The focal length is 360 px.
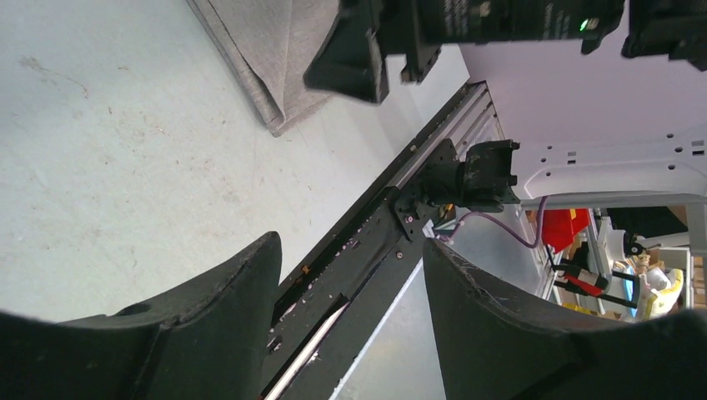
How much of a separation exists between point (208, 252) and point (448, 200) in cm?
34.9

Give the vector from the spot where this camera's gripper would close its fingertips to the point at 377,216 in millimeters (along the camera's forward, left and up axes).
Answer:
(342, -31, -2)

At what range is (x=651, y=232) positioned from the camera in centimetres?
120.3

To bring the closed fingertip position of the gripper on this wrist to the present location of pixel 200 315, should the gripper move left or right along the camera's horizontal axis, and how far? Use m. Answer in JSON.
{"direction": "left", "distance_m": 0.030}

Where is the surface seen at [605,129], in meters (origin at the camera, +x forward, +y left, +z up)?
(0.672, -0.474, 0.136)

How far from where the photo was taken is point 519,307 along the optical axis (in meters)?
0.075

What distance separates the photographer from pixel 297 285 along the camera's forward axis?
398mm

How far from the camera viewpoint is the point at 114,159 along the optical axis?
0.282 meters

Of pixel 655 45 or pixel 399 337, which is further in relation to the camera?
pixel 399 337

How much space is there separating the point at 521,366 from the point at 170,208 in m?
0.313

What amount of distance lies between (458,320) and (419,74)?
0.196 meters

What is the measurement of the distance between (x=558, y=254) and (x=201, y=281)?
1.081 m

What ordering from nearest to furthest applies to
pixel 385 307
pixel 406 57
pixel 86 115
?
1. pixel 406 57
2. pixel 86 115
3. pixel 385 307

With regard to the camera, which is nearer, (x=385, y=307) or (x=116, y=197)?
(x=116, y=197)

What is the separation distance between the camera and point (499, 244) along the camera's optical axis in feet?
2.470

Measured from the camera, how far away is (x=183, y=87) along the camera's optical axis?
1.058ft

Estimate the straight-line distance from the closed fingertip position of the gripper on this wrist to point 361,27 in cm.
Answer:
15.4

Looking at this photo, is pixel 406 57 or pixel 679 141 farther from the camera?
pixel 679 141

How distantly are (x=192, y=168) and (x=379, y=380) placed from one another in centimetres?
35.7

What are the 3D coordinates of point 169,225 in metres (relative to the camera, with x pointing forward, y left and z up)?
(0.308, 0.161, -0.021)

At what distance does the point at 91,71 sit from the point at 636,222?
1503 mm

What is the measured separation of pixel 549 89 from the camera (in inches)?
27.02

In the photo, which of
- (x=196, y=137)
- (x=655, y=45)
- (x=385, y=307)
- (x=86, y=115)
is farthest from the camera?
(x=385, y=307)

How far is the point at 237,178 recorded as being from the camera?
35.4cm

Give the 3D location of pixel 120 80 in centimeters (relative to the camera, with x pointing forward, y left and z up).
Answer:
(28.8, 19.1, 9.8)

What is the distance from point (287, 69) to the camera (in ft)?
1.314

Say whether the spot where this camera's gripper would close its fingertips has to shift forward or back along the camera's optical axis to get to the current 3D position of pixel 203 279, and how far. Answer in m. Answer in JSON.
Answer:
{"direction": "back", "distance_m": 0.054}
